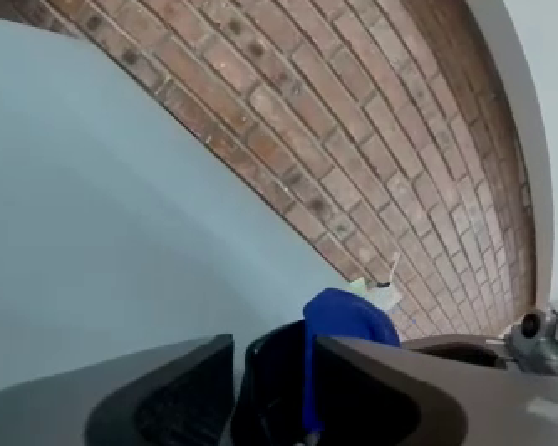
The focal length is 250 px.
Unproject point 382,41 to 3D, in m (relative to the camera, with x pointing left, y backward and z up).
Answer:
(-0.223, -0.446, 0.385)

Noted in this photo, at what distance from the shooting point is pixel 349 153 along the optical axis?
0.545 meters

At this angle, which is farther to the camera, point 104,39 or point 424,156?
point 424,156

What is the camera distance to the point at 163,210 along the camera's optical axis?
8.79 inches

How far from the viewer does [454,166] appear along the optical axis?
24.02 inches

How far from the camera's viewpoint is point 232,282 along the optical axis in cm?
23.7

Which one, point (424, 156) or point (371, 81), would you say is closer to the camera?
point (371, 81)

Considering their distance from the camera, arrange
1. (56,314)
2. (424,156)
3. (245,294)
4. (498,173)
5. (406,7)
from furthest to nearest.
1. (498,173)
2. (424,156)
3. (406,7)
4. (245,294)
5. (56,314)

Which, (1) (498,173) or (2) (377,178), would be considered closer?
(2) (377,178)

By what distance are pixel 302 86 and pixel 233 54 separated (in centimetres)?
14.8

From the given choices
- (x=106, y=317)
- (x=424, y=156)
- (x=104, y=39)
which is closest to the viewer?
(x=106, y=317)

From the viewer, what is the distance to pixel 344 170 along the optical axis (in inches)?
22.11

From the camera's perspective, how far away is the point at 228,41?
1.332 ft

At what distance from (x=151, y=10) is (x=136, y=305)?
1.701 ft

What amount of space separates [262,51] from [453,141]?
527 millimetres

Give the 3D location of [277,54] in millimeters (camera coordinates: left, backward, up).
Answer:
(2, -432, 325)

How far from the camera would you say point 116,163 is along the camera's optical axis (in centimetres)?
20.5

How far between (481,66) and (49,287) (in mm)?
874

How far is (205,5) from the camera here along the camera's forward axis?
369mm

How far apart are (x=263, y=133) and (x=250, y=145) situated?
3.6cm

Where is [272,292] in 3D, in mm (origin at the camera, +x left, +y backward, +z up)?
(8, -293, -83)

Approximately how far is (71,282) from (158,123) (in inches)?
13.01

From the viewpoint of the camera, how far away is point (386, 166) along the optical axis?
57.5cm
